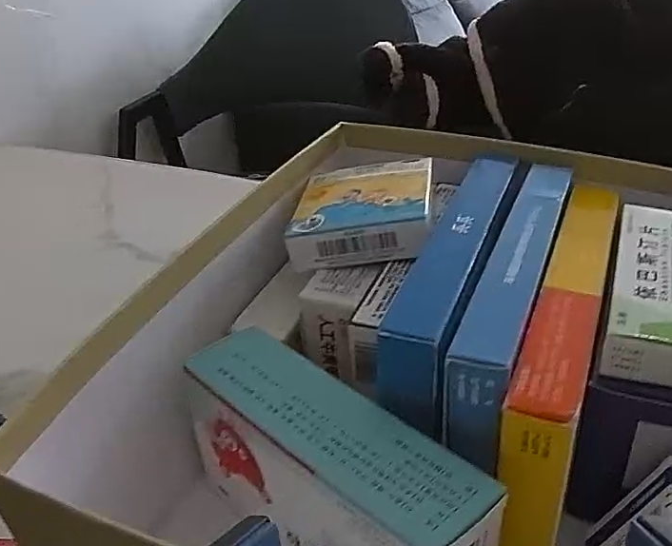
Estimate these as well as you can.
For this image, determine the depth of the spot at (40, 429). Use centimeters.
23.0 cm
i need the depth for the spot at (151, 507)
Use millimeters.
302 mm
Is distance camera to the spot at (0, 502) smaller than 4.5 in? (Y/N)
N
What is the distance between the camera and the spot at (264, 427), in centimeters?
26.0 cm
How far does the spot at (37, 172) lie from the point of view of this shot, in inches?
27.6 in
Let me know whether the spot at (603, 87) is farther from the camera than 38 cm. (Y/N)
Y
